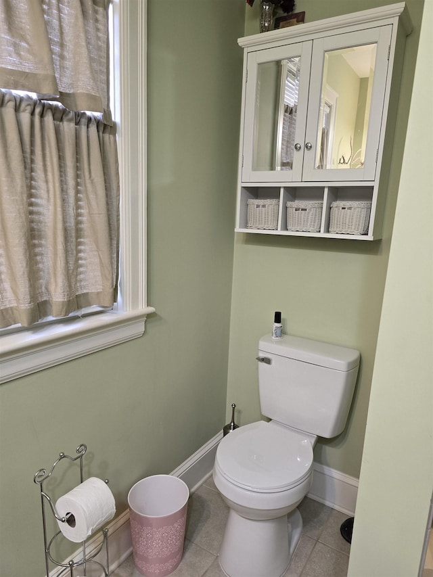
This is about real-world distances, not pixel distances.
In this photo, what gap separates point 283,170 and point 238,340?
94 centimetres

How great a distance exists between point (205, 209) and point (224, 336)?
707 millimetres

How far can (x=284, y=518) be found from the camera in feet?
4.96

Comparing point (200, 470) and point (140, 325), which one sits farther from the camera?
point (200, 470)

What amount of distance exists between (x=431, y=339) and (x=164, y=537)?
1.24 metres

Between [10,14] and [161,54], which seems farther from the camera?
[161,54]

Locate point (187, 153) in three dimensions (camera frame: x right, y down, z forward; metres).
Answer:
(-0.13, -0.57, 1.61)

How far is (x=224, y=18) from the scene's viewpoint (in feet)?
5.55

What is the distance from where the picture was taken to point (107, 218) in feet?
4.15

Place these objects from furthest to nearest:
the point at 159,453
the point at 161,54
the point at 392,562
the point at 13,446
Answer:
the point at 159,453, the point at 161,54, the point at 13,446, the point at 392,562

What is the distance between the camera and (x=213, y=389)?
204 cm

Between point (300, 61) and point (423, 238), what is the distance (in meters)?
1.14

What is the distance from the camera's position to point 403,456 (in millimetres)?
799

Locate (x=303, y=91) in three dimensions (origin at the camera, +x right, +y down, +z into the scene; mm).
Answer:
(354, -801, 1531)

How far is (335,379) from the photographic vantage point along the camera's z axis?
1.61 metres

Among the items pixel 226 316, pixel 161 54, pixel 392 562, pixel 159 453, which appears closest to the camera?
pixel 392 562

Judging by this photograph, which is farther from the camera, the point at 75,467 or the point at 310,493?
the point at 310,493

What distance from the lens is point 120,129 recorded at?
1.29 metres

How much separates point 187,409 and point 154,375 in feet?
1.14

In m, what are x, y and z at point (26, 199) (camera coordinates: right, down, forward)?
(-0.53, -0.25, 1.04)

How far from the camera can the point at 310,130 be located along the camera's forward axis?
154 cm

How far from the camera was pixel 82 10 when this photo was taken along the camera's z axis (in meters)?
1.11

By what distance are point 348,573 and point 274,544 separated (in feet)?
2.08
